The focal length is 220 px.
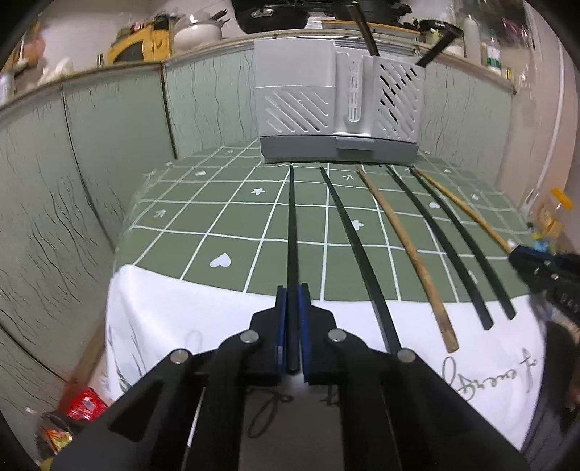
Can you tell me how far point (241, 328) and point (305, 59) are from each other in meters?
0.308

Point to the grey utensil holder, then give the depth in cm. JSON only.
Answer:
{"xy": [337, 98], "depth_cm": 24.5}

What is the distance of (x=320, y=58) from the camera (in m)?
0.215

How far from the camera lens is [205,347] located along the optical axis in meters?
0.101

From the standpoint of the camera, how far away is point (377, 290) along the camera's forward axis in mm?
129

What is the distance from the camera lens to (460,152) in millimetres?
570

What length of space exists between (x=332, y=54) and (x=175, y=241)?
0.285 meters

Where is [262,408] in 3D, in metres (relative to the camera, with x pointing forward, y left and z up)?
(0.075, 0.012, -0.071)

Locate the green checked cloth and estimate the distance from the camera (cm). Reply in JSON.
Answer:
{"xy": [232, 225], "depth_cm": 18.7}

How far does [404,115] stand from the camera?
25.0 cm

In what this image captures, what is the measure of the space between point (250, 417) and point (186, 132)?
2.983ft

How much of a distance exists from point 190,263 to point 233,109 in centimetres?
69.8

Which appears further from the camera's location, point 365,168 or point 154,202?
point 365,168

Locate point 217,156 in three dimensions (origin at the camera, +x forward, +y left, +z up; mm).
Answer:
(339, 121, 140)

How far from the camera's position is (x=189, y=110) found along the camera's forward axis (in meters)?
0.668

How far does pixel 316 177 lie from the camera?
256 mm

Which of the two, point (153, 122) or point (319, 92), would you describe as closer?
point (319, 92)

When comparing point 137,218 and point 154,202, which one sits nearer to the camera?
point 137,218

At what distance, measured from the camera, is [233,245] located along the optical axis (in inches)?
6.59
